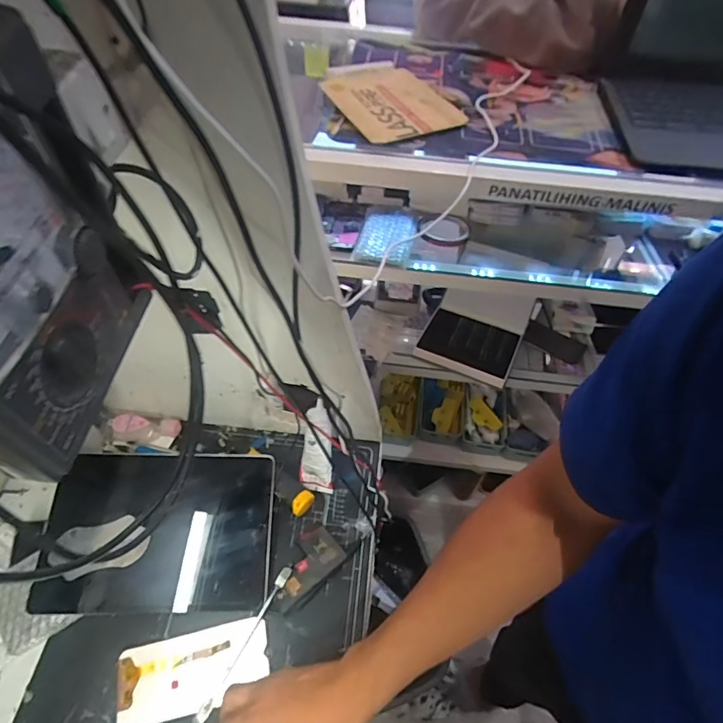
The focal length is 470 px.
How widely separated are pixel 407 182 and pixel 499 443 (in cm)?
72.8

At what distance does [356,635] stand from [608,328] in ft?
2.662

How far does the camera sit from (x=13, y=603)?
51.2cm

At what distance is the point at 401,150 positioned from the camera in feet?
1.862

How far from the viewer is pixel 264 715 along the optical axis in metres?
0.394

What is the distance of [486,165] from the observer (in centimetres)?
56.2

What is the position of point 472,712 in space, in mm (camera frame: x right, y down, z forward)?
(252, 796, 1060)

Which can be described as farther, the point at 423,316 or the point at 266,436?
the point at 423,316

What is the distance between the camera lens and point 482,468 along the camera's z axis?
1.136 metres

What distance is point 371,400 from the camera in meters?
0.575

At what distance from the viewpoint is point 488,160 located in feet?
1.854

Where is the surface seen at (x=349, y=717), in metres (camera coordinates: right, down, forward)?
(-0.010, 0.283, 0.372)

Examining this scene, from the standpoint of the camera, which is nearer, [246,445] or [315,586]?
[315,586]

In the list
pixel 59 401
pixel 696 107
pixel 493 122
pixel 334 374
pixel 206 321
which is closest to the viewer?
pixel 59 401

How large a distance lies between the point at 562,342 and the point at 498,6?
2.017 ft

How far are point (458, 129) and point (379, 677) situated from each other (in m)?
0.608

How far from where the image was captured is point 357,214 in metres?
0.830

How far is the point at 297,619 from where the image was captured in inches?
20.46

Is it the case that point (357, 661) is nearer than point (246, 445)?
Yes

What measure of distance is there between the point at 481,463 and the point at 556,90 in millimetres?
785

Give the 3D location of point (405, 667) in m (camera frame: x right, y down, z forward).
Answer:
(0.037, 0.252, 0.384)

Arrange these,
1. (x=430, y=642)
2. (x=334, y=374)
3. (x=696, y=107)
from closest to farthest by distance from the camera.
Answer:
(x=430, y=642)
(x=334, y=374)
(x=696, y=107)

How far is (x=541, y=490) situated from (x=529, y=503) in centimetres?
1.4
